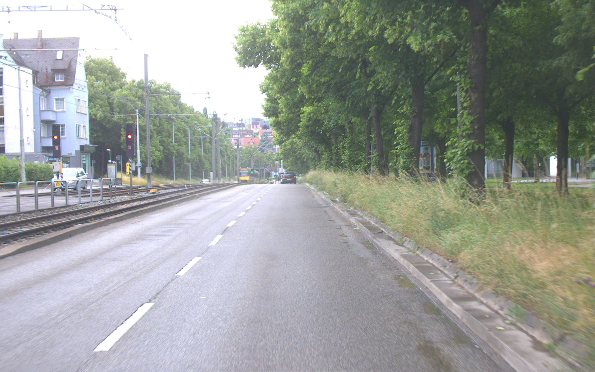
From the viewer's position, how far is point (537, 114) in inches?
1719

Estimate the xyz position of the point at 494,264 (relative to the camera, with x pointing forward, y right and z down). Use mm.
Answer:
(11032, 2069, 846)

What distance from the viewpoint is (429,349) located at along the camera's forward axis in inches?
342

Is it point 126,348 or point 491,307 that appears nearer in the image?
point 126,348

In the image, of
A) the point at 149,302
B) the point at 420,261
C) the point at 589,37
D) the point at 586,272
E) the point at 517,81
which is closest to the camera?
the point at 586,272

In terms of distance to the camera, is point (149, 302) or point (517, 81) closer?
point (149, 302)

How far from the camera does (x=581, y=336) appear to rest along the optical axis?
679 centimetres

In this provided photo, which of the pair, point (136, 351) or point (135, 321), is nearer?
point (136, 351)

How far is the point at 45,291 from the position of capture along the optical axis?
12892 millimetres

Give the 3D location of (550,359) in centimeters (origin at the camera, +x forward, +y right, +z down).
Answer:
(755, 181, 125)

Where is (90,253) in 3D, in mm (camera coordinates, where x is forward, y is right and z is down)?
(19151, -3706, 1279)

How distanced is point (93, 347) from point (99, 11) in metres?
32.6

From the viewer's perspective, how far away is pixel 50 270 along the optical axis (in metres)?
15.3

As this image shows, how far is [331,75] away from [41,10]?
11508mm

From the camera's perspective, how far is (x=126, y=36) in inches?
1582

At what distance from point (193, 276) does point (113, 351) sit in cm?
604

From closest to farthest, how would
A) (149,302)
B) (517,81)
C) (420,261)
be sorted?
(149,302)
(420,261)
(517,81)

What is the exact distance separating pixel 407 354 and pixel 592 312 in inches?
68.8

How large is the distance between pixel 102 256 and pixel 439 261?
20.7ft

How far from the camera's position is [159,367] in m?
7.78

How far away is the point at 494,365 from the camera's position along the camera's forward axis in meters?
7.83

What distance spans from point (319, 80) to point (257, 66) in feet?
11.7

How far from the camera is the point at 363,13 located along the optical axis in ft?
71.7
